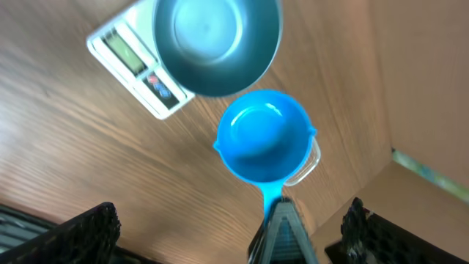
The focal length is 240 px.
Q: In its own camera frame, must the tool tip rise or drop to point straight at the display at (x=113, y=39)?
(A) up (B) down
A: A
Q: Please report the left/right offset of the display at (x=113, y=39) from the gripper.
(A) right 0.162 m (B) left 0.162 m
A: B
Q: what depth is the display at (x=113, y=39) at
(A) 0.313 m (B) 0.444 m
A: A
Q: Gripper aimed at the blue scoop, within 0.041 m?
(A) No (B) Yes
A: A
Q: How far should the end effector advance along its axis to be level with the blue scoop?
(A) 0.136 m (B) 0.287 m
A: A
